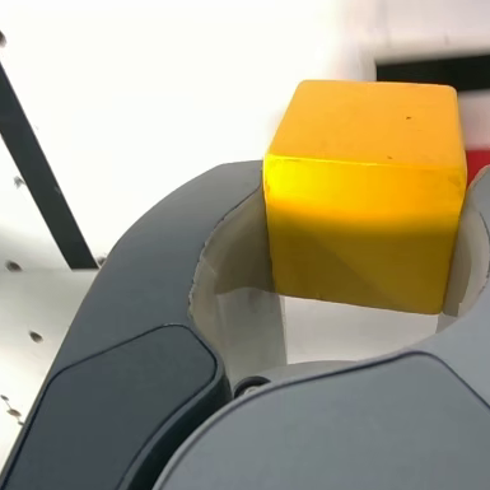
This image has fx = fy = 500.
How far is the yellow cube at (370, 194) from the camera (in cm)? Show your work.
True size ≈ 3.9 cm
Edge pixels: (264, 187), (462, 201)
Size in the image = √((462 - 264)² + (201 - 187)²) = 198 px
Distance from the camera = focal length × true size / size in the image = 500 × 3.9 / 198 = 9.8 cm
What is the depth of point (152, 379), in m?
0.068
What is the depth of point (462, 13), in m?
0.189
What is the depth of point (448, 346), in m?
0.063
